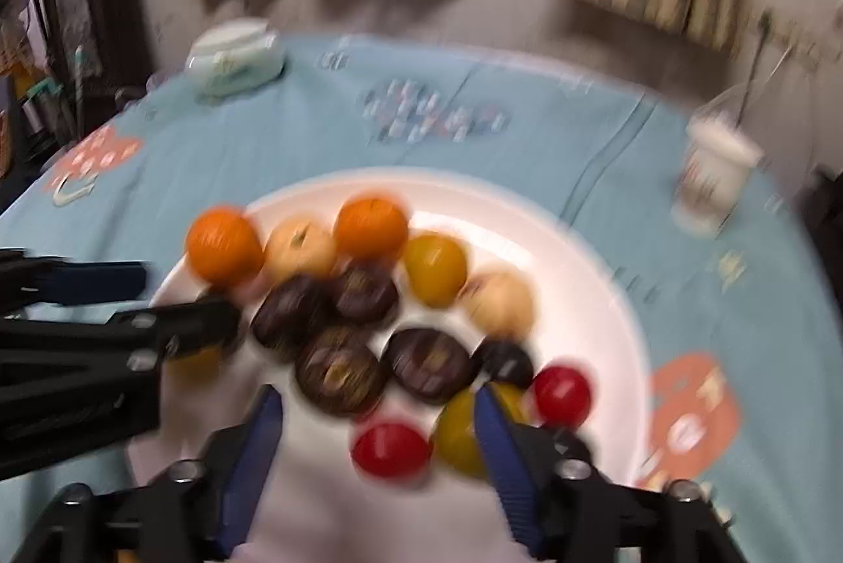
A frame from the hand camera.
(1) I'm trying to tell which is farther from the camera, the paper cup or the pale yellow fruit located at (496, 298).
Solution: the paper cup
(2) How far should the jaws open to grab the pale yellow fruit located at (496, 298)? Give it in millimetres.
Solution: approximately 38 millimetres
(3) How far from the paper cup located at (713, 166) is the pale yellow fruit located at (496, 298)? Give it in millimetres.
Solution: approximately 228 millimetres
